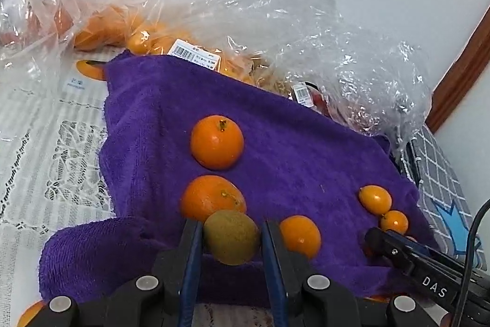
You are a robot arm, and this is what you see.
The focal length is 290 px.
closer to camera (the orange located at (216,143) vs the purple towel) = orange
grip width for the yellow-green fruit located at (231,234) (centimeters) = 2.5
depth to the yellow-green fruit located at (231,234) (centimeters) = 11.4
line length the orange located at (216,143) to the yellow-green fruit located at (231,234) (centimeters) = 10.5
